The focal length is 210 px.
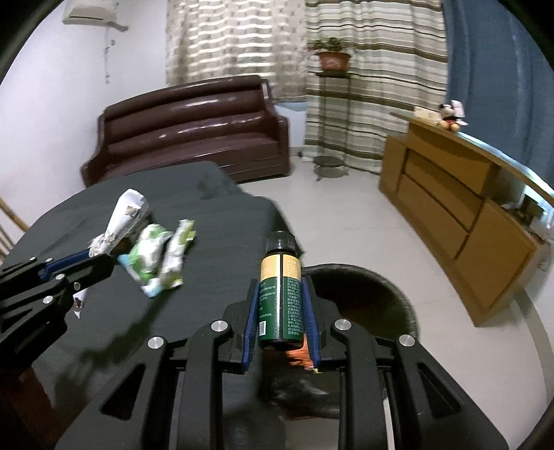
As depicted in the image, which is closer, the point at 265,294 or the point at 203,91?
the point at 265,294

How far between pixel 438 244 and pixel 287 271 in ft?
3.874

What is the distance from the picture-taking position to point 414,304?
30.24 inches

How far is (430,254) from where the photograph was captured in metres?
1.006

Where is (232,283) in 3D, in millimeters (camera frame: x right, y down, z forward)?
(-46, 47, 194)

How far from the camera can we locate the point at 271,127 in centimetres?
167.0

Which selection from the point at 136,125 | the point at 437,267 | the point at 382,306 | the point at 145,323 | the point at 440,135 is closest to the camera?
the point at 145,323

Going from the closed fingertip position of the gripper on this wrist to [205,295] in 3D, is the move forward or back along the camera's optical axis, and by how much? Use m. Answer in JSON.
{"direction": "forward", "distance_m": 0.054}

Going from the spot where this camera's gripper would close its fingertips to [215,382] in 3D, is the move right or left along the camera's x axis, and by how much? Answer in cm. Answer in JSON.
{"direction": "left", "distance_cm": 2.1}

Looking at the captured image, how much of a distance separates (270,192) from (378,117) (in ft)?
3.911

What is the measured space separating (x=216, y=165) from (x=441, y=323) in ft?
3.409

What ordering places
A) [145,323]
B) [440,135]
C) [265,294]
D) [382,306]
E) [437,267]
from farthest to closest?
1. [437,267]
2. [440,135]
3. [382,306]
4. [145,323]
5. [265,294]

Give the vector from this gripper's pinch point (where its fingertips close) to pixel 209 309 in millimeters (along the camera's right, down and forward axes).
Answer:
(-63, 30, 42)

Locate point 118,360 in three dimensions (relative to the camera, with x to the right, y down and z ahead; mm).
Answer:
(-141, 110, 119)

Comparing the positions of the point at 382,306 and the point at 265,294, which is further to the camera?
the point at 382,306

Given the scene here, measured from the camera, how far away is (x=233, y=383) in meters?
0.121

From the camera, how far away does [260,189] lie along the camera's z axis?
163.9 cm

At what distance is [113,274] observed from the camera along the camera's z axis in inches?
7.83

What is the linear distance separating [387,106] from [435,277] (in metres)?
1.431

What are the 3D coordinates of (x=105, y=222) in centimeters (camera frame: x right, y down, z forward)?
(-31.9, -2.1, 29.0)

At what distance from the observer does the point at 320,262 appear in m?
1.018

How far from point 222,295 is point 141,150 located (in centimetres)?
207.0

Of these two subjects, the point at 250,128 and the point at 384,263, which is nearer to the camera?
the point at 384,263

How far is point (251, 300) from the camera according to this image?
97mm

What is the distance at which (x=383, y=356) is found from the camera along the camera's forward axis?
2.46 inches

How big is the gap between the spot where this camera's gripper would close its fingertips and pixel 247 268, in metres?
0.088

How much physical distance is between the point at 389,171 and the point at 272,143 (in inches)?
36.77
